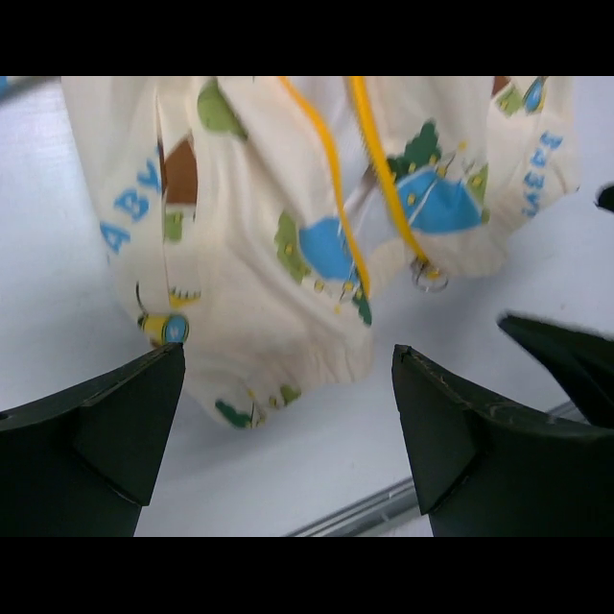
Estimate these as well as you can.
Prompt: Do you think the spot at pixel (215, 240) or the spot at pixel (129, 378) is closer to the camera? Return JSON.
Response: {"estimate": "spot at pixel (129, 378)"}

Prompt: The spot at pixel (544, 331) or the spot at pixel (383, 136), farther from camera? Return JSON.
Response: {"estimate": "spot at pixel (383, 136)"}

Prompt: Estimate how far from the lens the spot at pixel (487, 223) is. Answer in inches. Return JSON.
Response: {"estimate_in": 8.4}

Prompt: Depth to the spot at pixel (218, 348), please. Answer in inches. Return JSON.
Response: {"estimate_in": 7.5}

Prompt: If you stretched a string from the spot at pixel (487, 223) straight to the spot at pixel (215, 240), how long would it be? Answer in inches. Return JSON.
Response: {"estimate_in": 6.0}

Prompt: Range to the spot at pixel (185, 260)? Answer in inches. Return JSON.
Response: {"estimate_in": 6.9}

